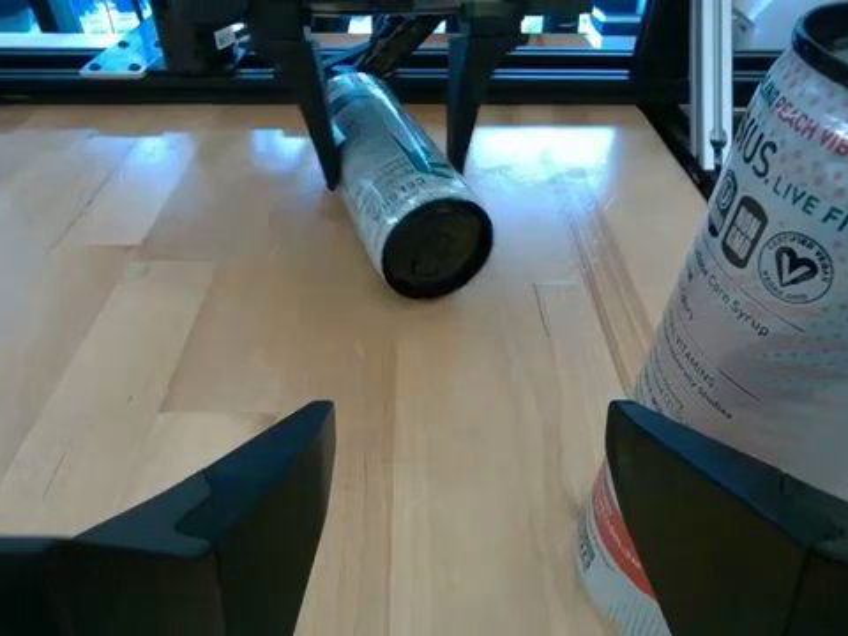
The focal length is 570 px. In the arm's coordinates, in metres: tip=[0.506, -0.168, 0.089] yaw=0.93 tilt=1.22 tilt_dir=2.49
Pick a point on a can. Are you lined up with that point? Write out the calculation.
Can: pixel (419, 218)
Spot straight below the gripper: (440, 624)
Error right in the image ≈ -0.008 m
Error up in the image ≈ 0.144 m
Image right, in the arm's axes = (cos(yaw), sin(yaw)) = (cos(0.93), sin(0.93)) = (0.598, 0.802)
Image up, in the arm's axes = (-sin(yaw), cos(yaw)) = (-0.802, 0.598)
Move = error right * image right + error up * image up = -0.008 * (0.598, 0.802) + 0.144 * (-0.802, 0.598) = (-0.120, 0.080) m
Target = tip + move = (0.506, -0.168) + (-0.120, 0.080) = (0.386, -0.088) m
Distance to move = sqrt((-0.120)^2 + 0.080^2) = 0.144 m
Lined up (within 0.02 m)? 0.144 >= 0.02, so no
